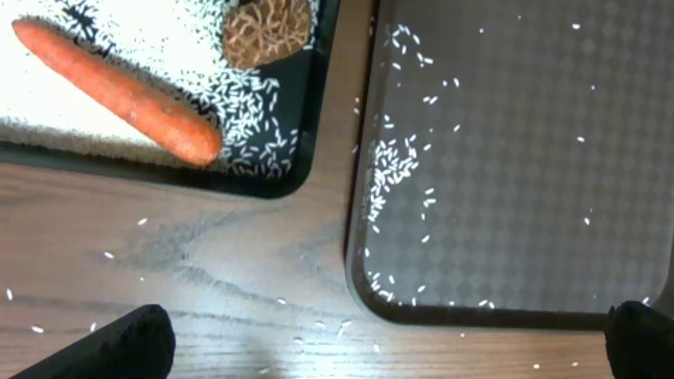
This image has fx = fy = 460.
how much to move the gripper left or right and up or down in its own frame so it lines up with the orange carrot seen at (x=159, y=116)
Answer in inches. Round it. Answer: Left 5 in, down 1 in.
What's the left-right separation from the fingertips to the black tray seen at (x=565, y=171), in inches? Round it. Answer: Right 6 in.
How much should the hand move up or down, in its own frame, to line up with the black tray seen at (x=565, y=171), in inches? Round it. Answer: Down 4 in.
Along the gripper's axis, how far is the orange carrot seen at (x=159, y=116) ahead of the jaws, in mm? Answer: Approximately 187 mm.
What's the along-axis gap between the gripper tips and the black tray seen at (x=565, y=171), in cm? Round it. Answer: Approximately 26 cm.
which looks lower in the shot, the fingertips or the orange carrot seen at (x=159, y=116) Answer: The fingertips.
